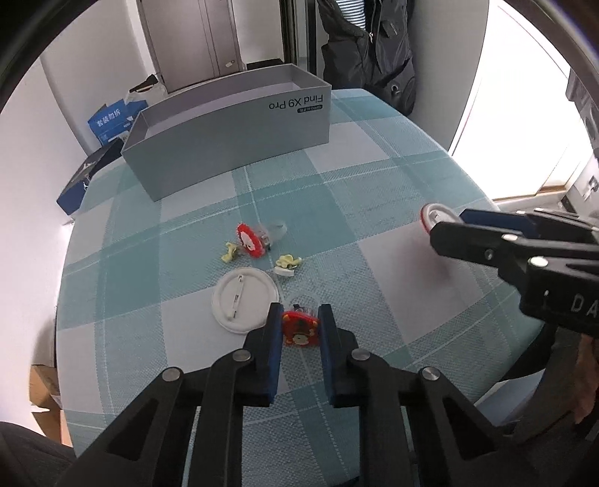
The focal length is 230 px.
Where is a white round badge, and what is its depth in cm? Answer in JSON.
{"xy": [243, 300], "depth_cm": 13.3}
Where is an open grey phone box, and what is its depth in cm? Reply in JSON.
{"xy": [232, 150], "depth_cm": 17.6}
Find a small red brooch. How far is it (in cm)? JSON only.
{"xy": [300, 332], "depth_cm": 10.9}
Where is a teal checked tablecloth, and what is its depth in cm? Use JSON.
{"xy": [374, 210], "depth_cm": 16.4}
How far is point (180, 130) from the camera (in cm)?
13.9
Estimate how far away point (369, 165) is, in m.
0.19
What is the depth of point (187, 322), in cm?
12.9
